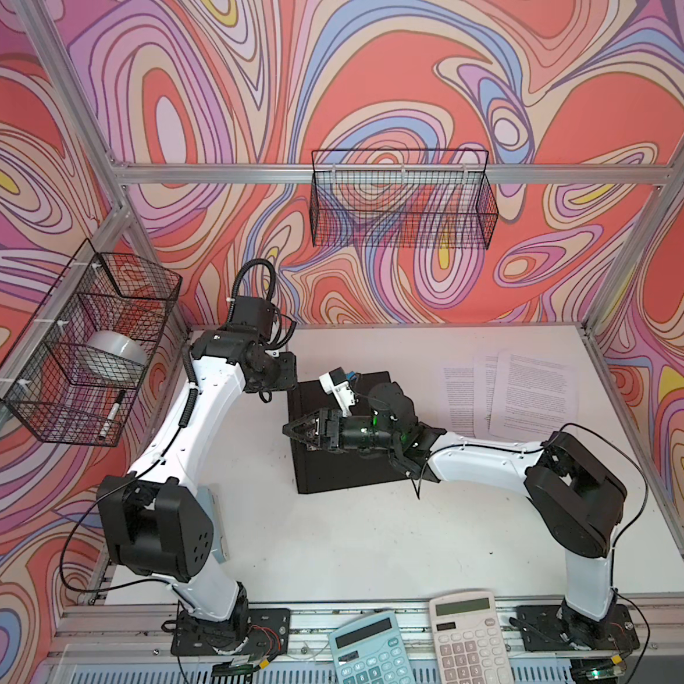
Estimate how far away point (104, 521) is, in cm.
44.5
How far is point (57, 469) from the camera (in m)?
0.765
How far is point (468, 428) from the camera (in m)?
1.032
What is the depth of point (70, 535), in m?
0.415
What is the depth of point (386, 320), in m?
1.278
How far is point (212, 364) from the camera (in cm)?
55.4
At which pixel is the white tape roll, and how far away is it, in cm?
(125, 345), 75.7 cm
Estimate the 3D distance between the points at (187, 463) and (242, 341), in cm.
18.3
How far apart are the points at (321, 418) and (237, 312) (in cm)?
21.5
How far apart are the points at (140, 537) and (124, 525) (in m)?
0.029
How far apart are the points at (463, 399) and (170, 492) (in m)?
0.781
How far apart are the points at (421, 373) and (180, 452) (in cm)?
74.8
